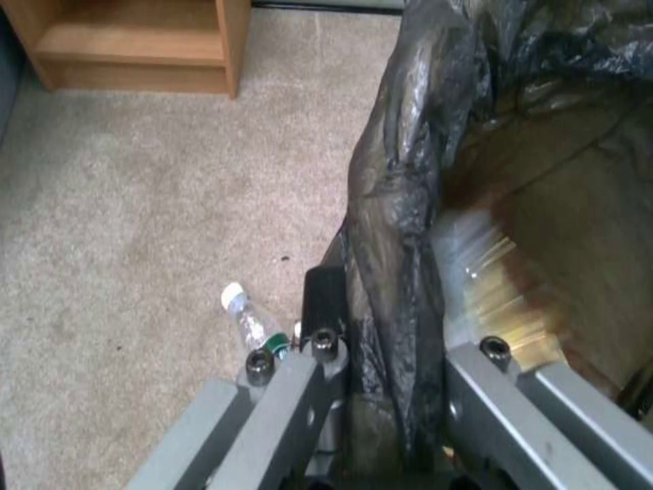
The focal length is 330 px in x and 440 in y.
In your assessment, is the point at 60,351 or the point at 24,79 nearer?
the point at 60,351

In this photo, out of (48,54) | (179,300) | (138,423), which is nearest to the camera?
(138,423)

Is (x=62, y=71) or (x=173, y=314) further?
(x=62, y=71)

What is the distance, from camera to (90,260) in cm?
57.2

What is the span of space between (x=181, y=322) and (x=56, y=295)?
212 millimetres

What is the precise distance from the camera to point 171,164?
68.8 cm

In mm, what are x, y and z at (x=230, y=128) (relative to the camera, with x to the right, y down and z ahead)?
(-216, -195, 748)

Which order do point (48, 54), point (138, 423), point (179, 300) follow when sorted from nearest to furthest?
point (138, 423)
point (179, 300)
point (48, 54)

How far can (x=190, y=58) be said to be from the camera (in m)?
0.749

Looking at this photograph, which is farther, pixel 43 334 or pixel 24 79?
pixel 24 79

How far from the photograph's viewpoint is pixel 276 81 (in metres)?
0.838

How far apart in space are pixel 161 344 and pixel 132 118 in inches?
17.16

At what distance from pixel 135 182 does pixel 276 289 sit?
346 mm

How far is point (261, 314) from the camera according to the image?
0.513m

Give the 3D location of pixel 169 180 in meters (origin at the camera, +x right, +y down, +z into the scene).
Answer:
(-0.317, -0.098, 0.668)

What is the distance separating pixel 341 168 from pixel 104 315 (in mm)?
470

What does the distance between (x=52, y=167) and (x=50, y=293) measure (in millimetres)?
233

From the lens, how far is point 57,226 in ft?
1.956

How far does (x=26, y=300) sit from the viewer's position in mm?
530

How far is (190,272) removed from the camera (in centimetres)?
57.7

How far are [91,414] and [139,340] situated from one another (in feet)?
0.310

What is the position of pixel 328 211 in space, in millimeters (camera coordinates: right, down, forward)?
(2, -49, 643)

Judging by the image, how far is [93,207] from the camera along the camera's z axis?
0.622 meters
